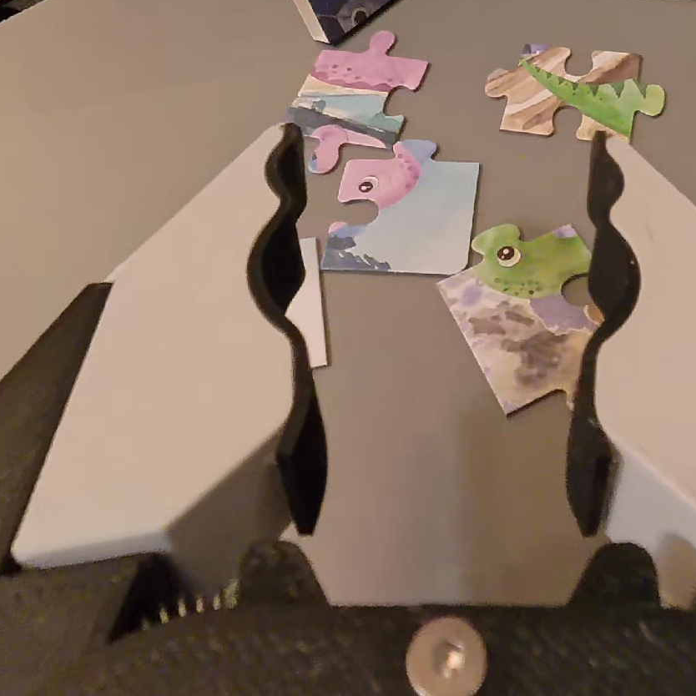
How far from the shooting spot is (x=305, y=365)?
84 millimetres

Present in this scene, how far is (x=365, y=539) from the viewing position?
17.9cm

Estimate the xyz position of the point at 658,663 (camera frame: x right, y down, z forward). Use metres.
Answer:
(0.024, 0.023, 0.053)

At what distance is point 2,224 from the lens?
10.00 inches

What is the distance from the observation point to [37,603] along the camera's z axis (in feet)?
0.224

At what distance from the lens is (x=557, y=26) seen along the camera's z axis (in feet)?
0.783

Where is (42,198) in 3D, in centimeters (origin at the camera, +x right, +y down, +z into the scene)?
(-10.6, -5.7, 25.5)

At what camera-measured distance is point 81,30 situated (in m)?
0.298

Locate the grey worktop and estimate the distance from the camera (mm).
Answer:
(5, 269), 244 mm

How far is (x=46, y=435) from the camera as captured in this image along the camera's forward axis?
8.1 centimetres

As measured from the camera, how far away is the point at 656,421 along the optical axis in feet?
0.236
